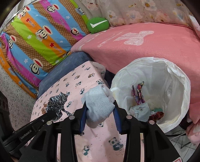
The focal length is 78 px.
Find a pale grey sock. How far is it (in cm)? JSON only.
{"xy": [98, 104], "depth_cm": 9.8}
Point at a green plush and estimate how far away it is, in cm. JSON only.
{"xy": [98, 24], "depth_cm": 93.2}
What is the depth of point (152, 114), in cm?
25.7
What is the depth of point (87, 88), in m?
0.31
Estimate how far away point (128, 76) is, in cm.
28.3
